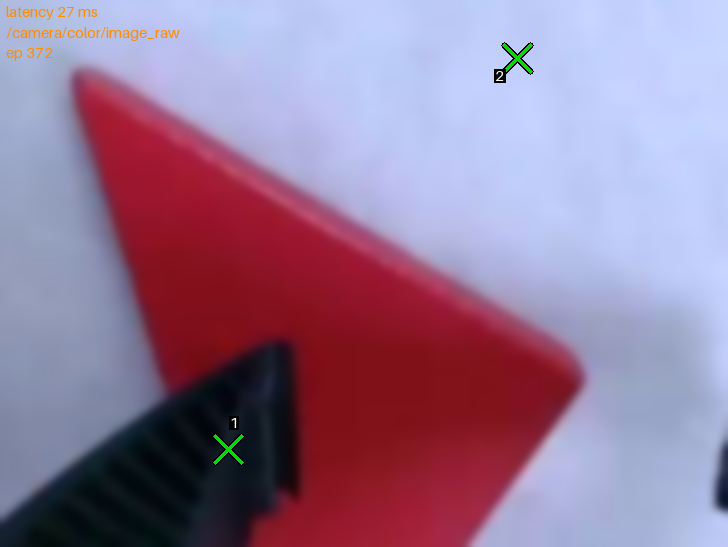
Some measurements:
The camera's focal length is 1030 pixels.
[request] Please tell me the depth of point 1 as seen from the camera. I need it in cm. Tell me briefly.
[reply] Close to 11.0 cm.
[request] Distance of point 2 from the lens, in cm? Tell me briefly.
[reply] It's roughly 12.0 cm from the lens.
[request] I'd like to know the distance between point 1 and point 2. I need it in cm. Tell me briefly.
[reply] They're about 5.5 cm apart.
